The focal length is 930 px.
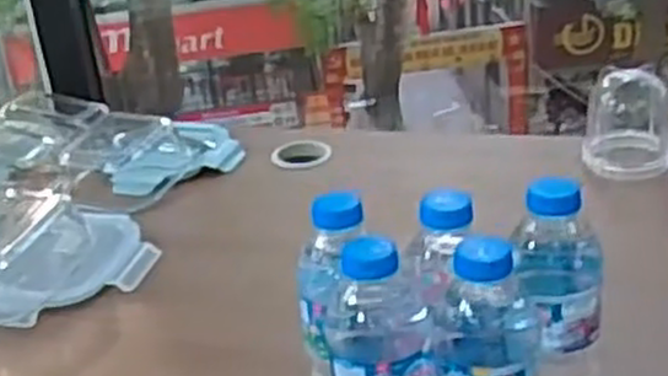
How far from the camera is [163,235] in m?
0.901

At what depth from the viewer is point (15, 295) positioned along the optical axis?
0.802 m

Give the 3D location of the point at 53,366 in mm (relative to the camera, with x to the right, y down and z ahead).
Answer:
(-223, 142, 730)

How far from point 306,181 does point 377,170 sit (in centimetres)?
7.8

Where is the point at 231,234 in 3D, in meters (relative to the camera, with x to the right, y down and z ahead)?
(-0.099, 0.044, 0.896)

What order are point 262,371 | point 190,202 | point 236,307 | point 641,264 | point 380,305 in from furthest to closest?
1. point 190,202
2. point 641,264
3. point 236,307
4. point 262,371
5. point 380,305

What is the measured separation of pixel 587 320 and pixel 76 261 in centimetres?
47.0

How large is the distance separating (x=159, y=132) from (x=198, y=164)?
0.055m

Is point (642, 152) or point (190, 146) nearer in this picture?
point (642, 152)

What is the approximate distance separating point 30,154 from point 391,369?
2.107 feet

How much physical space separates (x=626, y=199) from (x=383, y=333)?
434 mm

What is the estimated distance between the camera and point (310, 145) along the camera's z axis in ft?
3.399

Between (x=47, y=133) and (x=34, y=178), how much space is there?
9.3cm

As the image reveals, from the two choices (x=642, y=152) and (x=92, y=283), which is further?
(x=642, y=152)

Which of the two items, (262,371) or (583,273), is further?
(262,371)

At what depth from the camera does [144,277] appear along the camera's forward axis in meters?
0.831

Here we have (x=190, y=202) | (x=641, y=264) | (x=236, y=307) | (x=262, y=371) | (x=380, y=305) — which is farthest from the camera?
(x=190, y=202)

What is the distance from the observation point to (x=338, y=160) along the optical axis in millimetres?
1030

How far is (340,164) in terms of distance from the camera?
3.356 feet

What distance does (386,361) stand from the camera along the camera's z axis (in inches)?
21.02

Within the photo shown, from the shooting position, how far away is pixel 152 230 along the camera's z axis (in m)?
0.910

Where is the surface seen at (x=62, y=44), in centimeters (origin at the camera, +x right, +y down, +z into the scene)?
(-36.3, -19.1, 123.2)

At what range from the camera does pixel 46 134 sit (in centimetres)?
106.8
